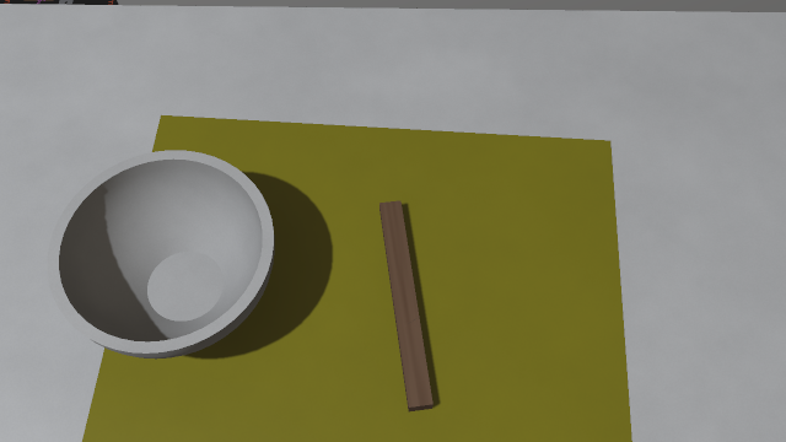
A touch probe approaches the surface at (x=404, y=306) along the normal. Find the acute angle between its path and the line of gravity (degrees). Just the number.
0

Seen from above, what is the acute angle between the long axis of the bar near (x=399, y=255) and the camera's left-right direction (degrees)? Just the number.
82

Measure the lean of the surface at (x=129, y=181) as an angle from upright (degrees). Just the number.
10

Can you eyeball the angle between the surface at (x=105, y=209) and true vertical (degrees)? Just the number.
17

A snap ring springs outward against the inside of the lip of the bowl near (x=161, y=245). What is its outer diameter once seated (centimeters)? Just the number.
9

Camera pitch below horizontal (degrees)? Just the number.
63

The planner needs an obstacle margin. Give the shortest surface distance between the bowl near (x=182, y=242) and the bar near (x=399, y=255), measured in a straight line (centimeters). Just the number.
6

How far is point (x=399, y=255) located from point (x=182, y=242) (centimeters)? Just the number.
11

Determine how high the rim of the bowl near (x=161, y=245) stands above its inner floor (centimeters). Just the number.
4

